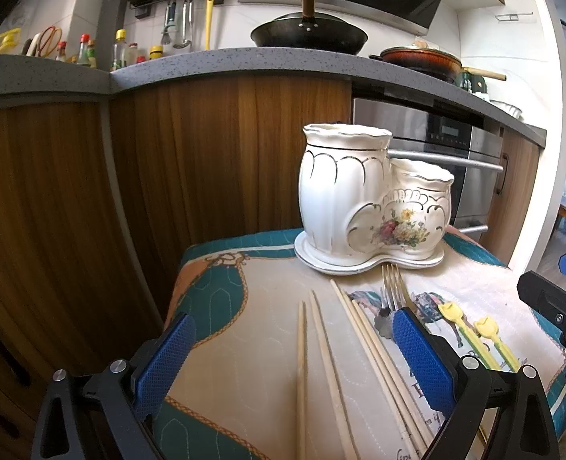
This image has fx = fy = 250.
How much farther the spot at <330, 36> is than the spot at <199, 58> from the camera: 7.7 inches.
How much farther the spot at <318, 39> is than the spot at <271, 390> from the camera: 14.7 inches.
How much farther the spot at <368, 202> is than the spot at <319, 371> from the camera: 1.8 inches.
